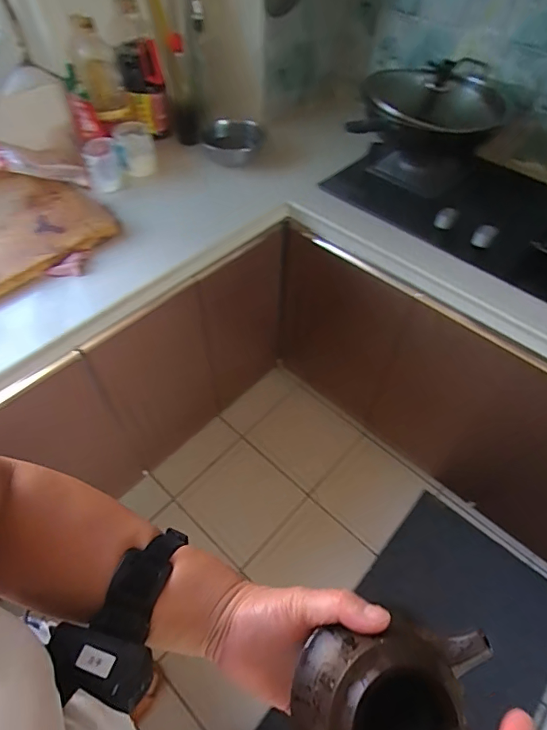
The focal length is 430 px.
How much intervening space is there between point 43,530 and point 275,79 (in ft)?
4.095

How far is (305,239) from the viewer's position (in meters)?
1.160

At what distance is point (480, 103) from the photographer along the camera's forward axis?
3.452 feet

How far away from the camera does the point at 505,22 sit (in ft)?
3.338

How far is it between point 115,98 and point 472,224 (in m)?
0.898

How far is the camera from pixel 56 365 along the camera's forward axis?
0.806 meters

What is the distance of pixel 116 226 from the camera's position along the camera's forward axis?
909mm

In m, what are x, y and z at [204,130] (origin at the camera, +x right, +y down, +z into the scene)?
(-0.184, -0.627, 1.145)

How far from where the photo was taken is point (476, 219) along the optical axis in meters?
0.937

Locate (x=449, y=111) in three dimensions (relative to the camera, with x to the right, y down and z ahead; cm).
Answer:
(43.2, -62.0, 104.9)

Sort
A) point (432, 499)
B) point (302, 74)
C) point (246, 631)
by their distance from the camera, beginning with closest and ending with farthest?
point (246, 631) → point (302, 74) → point (432, 499)

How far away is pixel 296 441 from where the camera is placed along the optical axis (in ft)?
4.791

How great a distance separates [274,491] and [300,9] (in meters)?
1.345

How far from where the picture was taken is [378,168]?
113.8 cm

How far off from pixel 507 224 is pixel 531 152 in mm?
500

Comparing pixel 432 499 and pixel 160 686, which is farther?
pixel 432 499

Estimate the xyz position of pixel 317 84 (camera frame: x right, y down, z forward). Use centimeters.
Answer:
(13.0, -82.7, 126.4)

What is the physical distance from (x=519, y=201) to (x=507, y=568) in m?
1.026

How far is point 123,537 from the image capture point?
319 millimetres

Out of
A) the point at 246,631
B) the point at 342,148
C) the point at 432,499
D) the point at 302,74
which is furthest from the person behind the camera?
the point at 432,499

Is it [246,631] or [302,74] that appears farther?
[302,74]

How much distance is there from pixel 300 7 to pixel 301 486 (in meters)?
1.329
